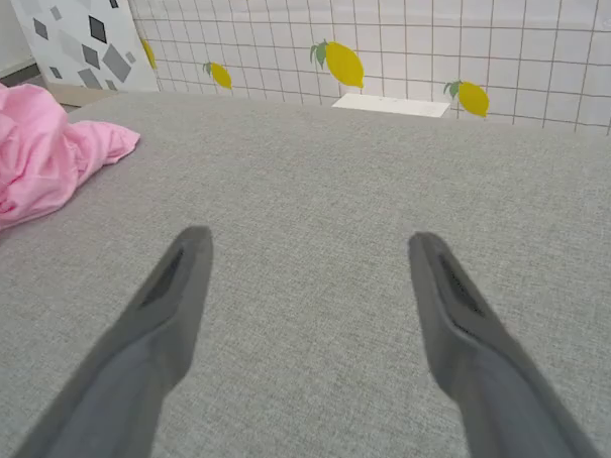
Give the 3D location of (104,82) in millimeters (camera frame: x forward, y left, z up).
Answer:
(1403, 582, 426)

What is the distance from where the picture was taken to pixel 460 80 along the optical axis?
2.848ft

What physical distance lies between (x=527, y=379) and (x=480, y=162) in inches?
10.85

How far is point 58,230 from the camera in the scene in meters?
0.336

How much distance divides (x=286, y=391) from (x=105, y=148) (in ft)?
0.884

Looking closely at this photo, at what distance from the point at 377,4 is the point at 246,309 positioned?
2.521ft

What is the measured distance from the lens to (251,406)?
0.209 meters

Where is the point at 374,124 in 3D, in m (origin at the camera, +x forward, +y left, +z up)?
(0.399, -0.055, 0.084)

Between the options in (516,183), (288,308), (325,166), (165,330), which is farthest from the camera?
(325,166)

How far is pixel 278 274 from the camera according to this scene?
0.875 feet

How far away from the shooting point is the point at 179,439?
0.665 feet

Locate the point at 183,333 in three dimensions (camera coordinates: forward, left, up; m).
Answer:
(0.084, 0.020, -0.017)

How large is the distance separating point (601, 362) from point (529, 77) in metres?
0.719

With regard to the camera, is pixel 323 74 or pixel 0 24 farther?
pixel 0 24

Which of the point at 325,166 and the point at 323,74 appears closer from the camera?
the point at 325,166

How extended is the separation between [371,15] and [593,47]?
14.21 inches

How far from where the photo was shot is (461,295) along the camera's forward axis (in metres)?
0.095

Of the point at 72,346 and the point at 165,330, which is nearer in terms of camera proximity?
the point at 165,330

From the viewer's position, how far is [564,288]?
0.761ft

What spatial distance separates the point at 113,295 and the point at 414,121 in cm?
26.0

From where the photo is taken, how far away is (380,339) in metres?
0.224

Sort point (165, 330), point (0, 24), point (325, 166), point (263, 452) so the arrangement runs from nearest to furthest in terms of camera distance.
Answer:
point (165, 330) → point (263, 452) → point (325, 166) → point (0, 24)

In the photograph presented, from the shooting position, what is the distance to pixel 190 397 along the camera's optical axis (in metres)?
0.215
